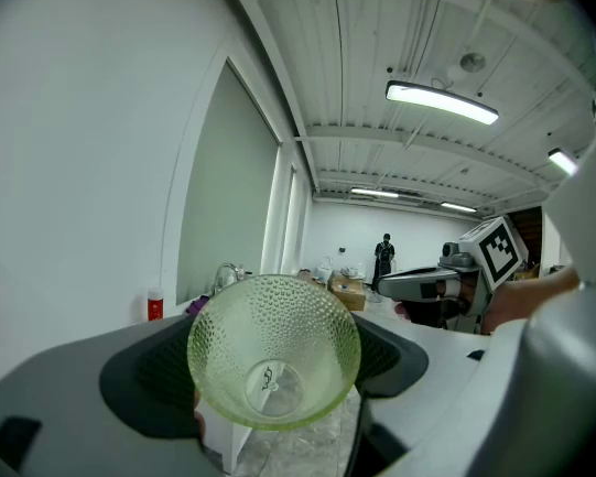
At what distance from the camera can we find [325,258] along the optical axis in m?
5.077

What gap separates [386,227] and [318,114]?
3987mm

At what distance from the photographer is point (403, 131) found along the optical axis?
201.0cm

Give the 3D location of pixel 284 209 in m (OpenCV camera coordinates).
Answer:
(-0.186, -0.411, 2.349)

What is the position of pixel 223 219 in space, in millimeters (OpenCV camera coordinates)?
(-581, -146, 1205)

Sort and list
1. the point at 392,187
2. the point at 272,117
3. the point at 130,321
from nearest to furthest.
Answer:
the point at 130,321
the point at 272,117
the point at 392,187

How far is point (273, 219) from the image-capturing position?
2.198 m

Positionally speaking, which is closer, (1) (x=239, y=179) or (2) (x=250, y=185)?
(1) (x=239, y=179)

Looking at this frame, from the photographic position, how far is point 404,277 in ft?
0.656

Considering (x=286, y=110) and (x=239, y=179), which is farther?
(x=286, y=110)

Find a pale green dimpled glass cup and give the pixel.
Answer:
(273, 350)

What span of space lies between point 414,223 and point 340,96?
4.531m

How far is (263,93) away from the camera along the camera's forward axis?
4.085 ft

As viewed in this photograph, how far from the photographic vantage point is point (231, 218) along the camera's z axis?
4.354 ft

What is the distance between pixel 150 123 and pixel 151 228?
0.407m

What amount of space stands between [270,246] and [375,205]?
390.4cm

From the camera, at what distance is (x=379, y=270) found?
4170 mm

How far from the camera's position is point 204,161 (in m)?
0.894
